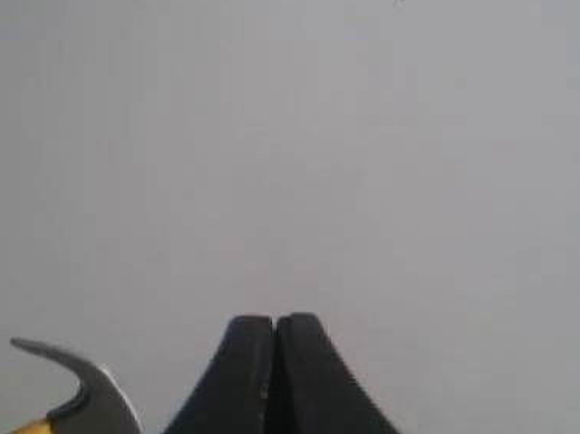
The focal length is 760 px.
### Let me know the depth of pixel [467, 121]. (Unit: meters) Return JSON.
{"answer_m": 0.636}

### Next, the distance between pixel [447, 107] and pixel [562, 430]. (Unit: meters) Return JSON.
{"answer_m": 0.283}

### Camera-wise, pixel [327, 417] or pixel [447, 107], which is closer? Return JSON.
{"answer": "pixel [327, 417]"}

